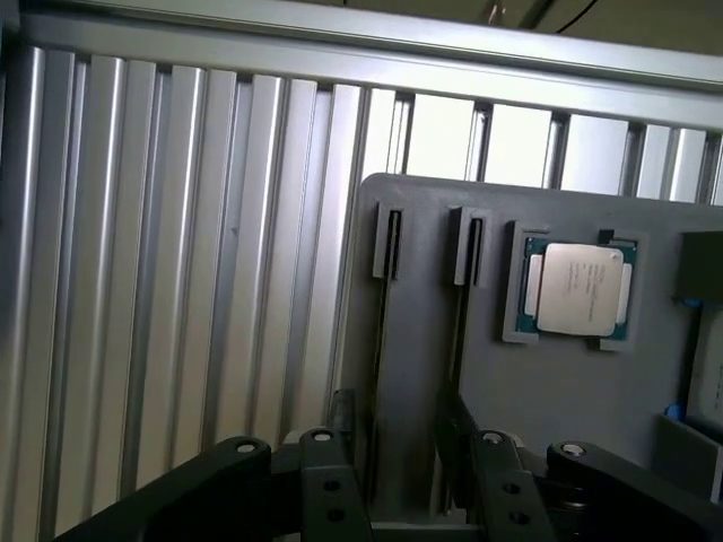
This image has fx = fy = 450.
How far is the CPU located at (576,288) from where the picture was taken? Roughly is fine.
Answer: The camera is 0.21 metres from the CPU located at (576,288).
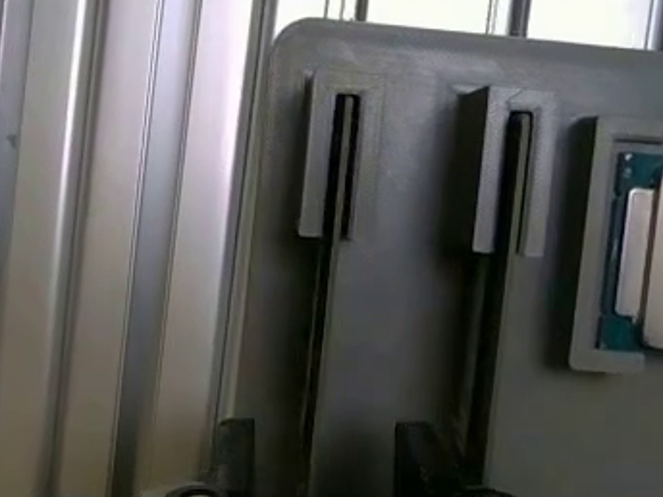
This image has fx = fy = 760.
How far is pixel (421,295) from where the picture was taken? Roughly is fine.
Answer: The camera is 0.18 metres from pixel (421,295).
